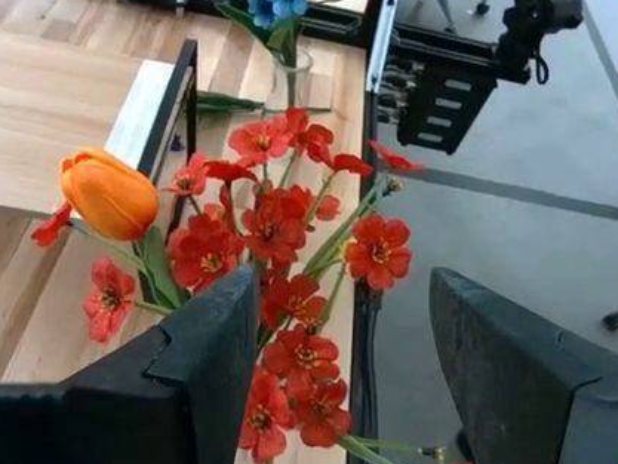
The span of the orange tulip at pixel [111, 194] along its longest direction is 4.4 cm.
Edge to edge, the orange tulip at pixel [111, 194] spans 2.9 cm.
